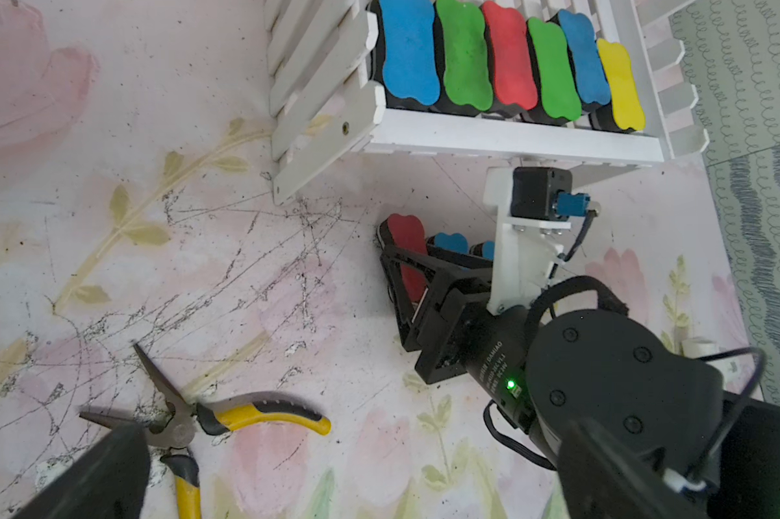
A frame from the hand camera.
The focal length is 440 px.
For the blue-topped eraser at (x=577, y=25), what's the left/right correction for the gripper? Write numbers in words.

right: seventeen centimetres

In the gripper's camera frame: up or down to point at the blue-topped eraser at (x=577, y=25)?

up

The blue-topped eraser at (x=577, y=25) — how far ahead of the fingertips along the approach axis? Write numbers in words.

twenty-nine centimetres

